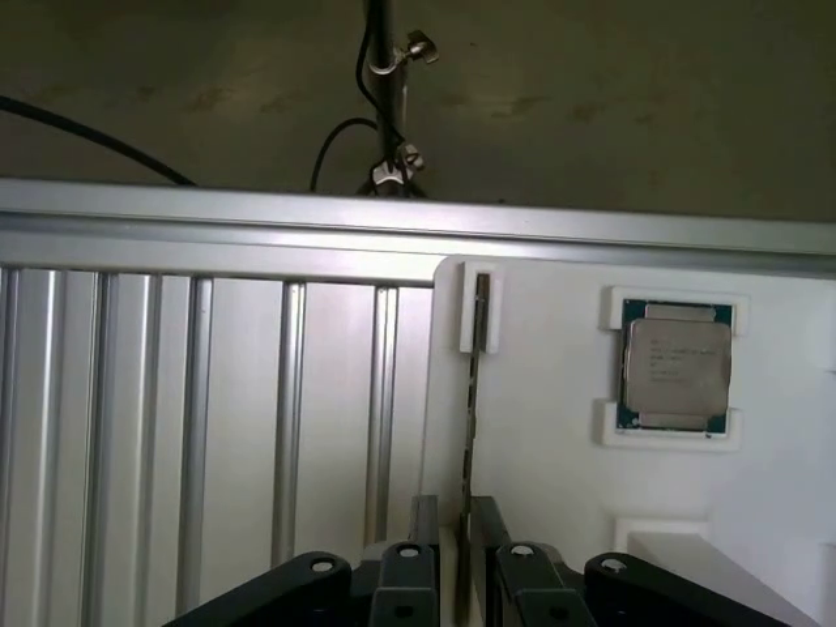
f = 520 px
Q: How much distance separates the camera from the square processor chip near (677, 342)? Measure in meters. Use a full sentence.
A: Relative to the camera, the square processor chip near (677, 342) sits at a depth of 0.202 meters.
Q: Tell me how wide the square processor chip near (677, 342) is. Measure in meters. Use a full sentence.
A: The real-world width of the square processor chip near (677, 342) is close to 0.043 meters.
